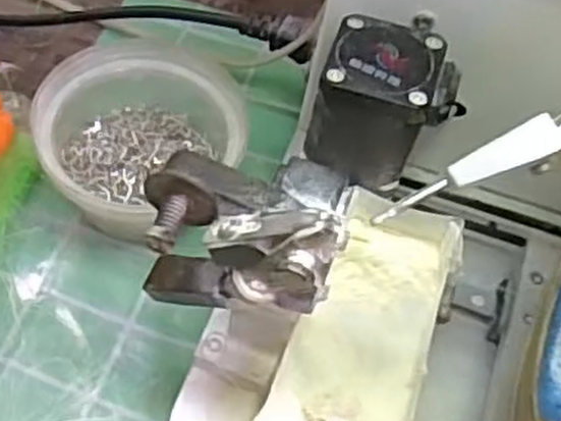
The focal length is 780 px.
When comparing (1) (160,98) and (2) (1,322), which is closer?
(2) (1,322)

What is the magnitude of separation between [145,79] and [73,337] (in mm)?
132

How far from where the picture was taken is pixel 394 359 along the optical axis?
1.106ft

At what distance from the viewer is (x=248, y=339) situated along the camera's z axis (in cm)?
32.4

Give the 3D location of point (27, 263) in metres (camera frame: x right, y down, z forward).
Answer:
(-0.120, 0.026, 0.362)

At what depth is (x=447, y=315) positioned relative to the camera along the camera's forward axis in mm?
352

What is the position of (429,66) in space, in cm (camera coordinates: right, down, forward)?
(5.5, -5.5, 31.3)

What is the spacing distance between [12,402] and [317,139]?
171 millimetres

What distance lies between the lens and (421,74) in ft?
1.016

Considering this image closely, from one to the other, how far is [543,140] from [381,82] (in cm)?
10.0

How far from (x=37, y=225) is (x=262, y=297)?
0.168m

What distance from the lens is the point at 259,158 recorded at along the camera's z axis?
16.13 inches

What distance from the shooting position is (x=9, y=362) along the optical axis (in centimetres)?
33.4

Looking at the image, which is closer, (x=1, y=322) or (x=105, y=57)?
(x=1, y=322)

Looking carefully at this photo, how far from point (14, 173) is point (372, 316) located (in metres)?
0.184

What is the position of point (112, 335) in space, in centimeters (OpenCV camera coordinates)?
(-7.6, 5.7, 35.1)

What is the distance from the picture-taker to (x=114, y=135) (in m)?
0.378

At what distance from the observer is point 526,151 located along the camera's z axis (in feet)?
0.707

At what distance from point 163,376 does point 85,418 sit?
3.9cm

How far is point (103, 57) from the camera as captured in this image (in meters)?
0.381
